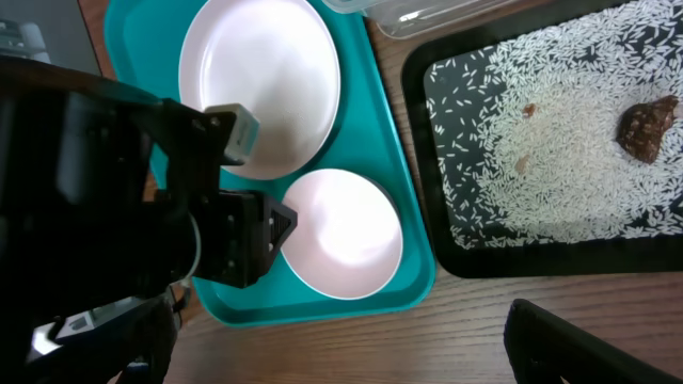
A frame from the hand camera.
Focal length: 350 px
Seen from the camera, the spot at pixel [316, 310] lies at a depth of 38.4 centimetres.
The real-world distance between the spot at pixel [316, 310] and the spot at pixel [538, 284] is approximately 22.2 centimetres.
In the real scene, the spot at pixel [614, 268] and the spot at pixel [242, 89] are separated by 36.3 centimetres, point to point.
The estimated distance from the spot at pixel [212, 157] to the spot at pixel [427, 186] is 17.9 centimetres.
From the viewpoint of this photo, the spot at pixel [242, 89] is 36.0 centimetres away.
In this image, the depth of the spot at pixel [538, 284] is roughly 29.5 centimetres.
